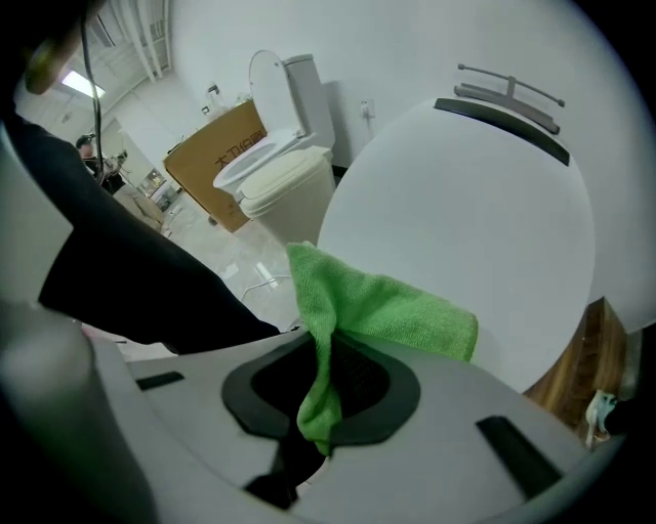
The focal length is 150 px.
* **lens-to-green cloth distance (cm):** 11.0
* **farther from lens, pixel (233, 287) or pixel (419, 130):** pixel (233, 287)
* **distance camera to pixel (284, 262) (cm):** 74.4
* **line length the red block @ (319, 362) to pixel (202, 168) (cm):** Not in this picture.
